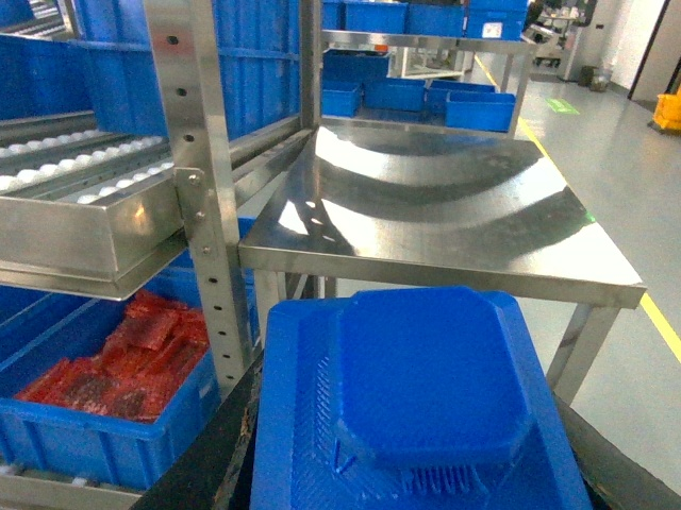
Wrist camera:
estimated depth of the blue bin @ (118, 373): 86 cm.
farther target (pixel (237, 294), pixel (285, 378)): Pixel (237, 294).
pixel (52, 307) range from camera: 98 cm.
